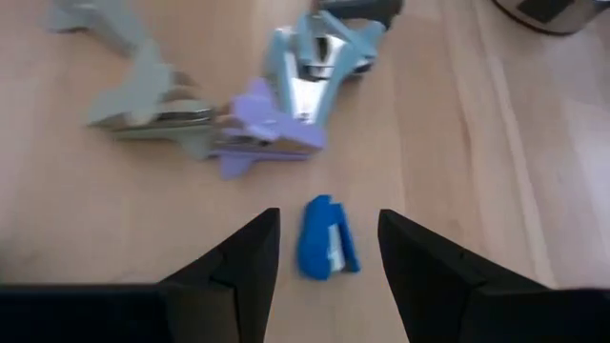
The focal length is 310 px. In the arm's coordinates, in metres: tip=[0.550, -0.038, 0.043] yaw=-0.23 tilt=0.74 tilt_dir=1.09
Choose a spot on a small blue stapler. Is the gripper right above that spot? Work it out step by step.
Small blue stapler: pixel (324, 241)
Going straight down, the gripper lands at: (310, 238)
Gap right in the picture: about 0.007 m
Gap up in the picture: about -0.002 m
Picture right, in the arm's axes = (cos(yaw), sin(yaw)) = (cos(-0.23), sin(-0.23)) = (0.974, -0.228)
Picture up, in the arm's axes = (-sin(yaw), cos(yaw)) = (0.228, 0.974)
Move = gap right * picture right + gap up * picture up = 0.007 * (0.974, -0.228) + (-0.002) * (0.228, 0.974) = (0.006, -0.004) m
Target = tip + move = (0.550, -0.038) + (0.006, -0.004) = (0.556, -0.042) m
Distance to move = sqrt(0.006^2 + (-0.004)^2) = 0.007 m
Lined up (within 0.02 m)? 0.007 < 0.02, so yes
